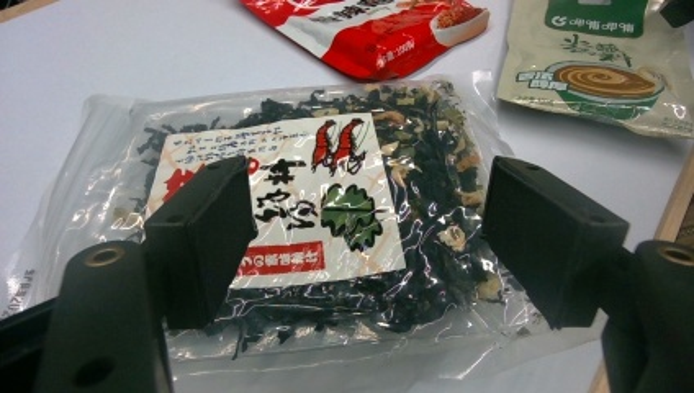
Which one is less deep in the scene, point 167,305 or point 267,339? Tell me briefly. Point 167,305, by the look of it.
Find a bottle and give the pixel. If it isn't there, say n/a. n/a
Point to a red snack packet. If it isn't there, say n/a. 369,33
